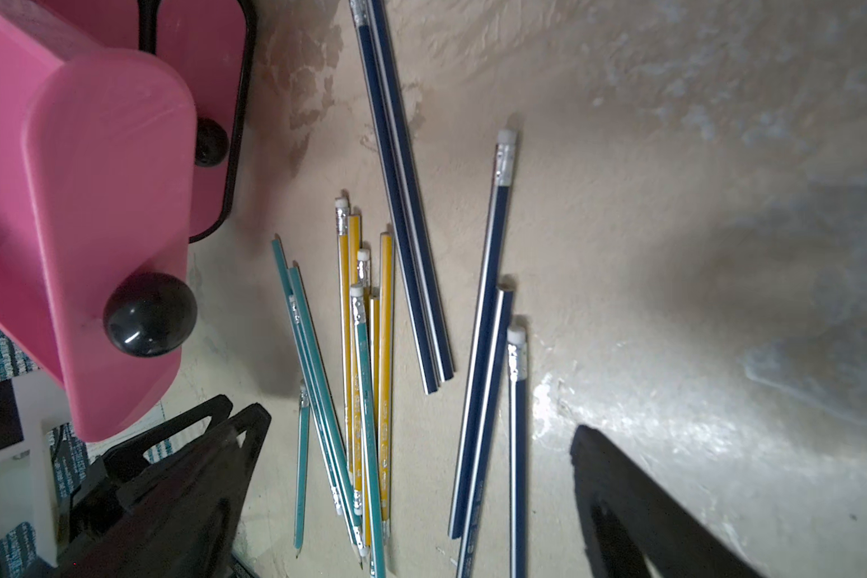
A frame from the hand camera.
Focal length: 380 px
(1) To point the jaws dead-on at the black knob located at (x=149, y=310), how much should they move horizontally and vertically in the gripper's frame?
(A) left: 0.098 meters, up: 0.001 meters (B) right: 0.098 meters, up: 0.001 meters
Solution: A
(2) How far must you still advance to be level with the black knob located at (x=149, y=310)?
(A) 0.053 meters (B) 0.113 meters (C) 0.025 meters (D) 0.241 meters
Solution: A
